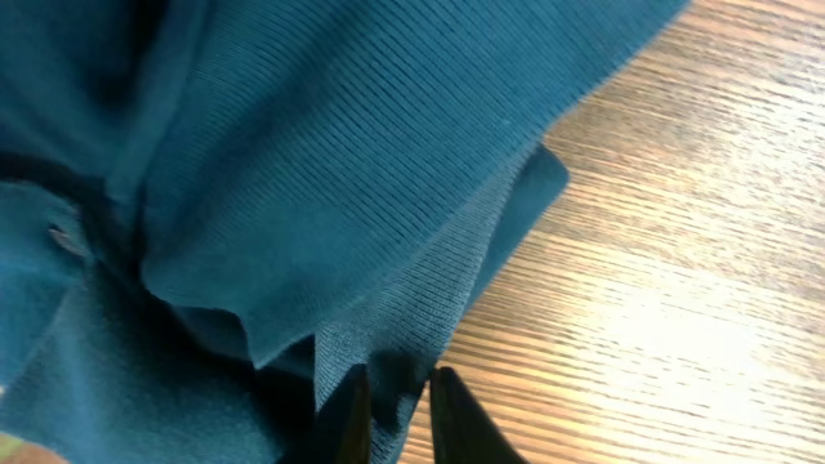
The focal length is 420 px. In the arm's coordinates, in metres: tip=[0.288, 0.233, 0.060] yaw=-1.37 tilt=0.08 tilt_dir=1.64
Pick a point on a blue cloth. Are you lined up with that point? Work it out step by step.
Blue cloth: at (365, 141)
Going straight down, the gripper lands at: (424, 247)
Offset right in the picture ≈ -0.009 m
Offset up in the picture ≈ 0.053 m
Picture right, in the arm's axes = (cos(yaw), sin(yaw)) = (cos(-1.37), sin(-1.37)) = (0.199, -0.980)
Picture up, in the arm's axes = (-sin(yaw), cos(yaw)) = (0.980, 0.199)
Move = offset right × picture right + offset up × picture up = -0.009 × (0.199, -0.980) + 0.053 × (0.980, 0.199) = (0.050, 0.019) m
Target = tip + move = (0.288, 0.233) + (0.050, 0.019) = (0.338, 0.252) m
Distance to move = √(0.050² + 0.019²) = 0.053 m
Lined up (within 0.02 m)? 0.053 ≥ 0.02, so no
